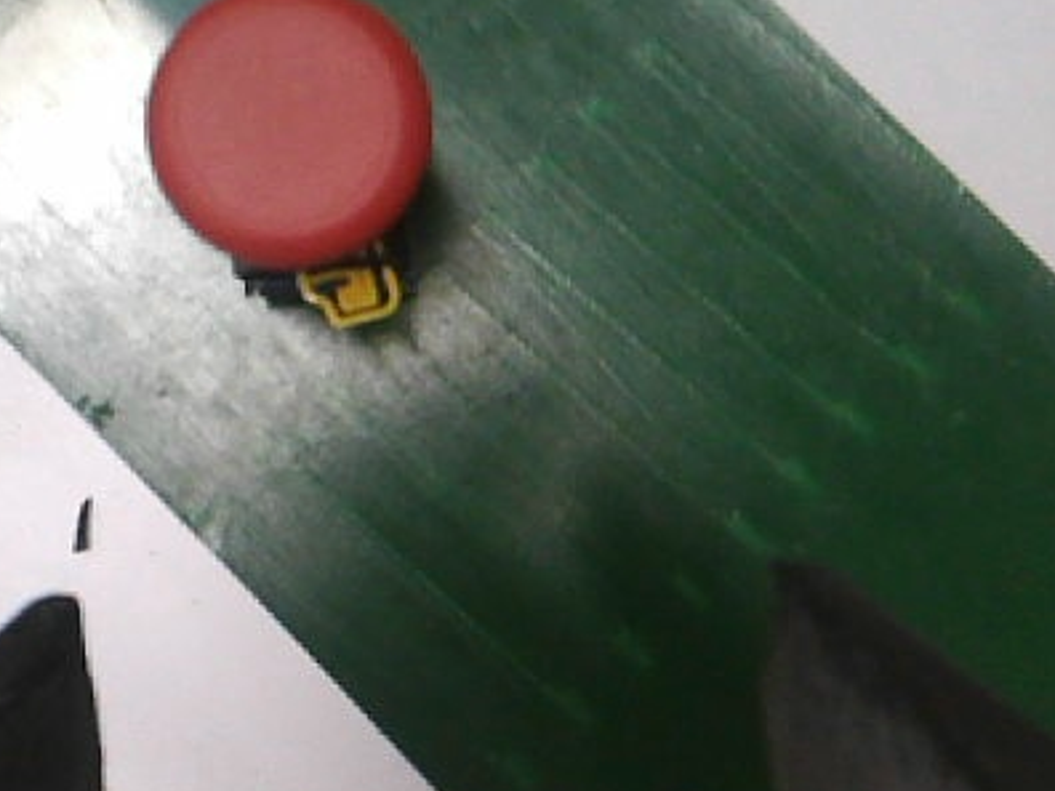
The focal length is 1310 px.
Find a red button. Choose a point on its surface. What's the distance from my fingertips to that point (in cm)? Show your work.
Where the fingertips would meet: at (451, 685), depth ≈ 11.7 cm
Red button: at (294, 102), depth ≈ 16.2 cm
Forward = object depth − fingertip depth = 16.2 − 11.7 = 4.5 cm
Right of the fingertips ≈ -1.8 cm
Down from the fingertips ≈ -6.0 cm
Straight-line distance = √(forward² + right² + down²) = √(4.5² + (-1.8)² + (-6.0)²) = 7.7 cm
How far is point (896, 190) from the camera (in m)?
0.244
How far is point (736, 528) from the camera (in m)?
0.239
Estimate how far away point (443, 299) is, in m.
0.246
